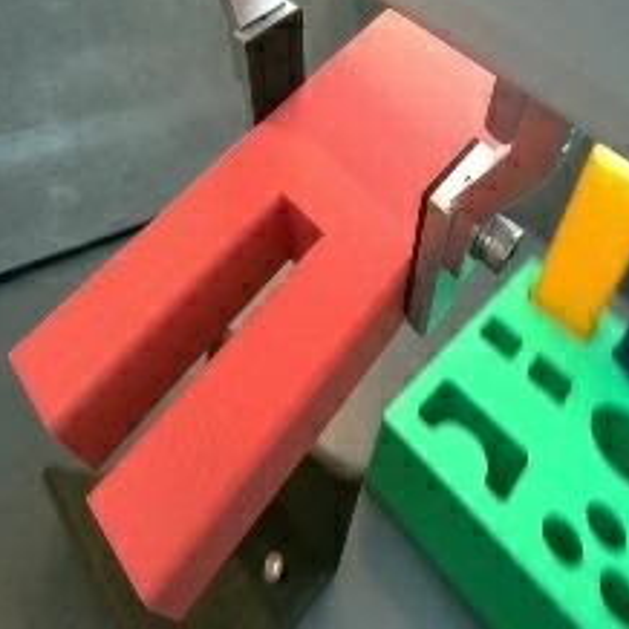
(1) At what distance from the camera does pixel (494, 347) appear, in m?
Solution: 0.352 meters.
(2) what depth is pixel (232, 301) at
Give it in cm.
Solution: 14.0 centimeters.
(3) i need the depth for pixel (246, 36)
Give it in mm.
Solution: 137 millimeters.
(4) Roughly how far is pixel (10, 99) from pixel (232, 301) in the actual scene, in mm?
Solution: 338 millimeters.
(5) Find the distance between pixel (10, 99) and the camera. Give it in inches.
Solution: 14.3 inches.
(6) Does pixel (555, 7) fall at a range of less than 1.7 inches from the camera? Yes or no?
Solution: No.
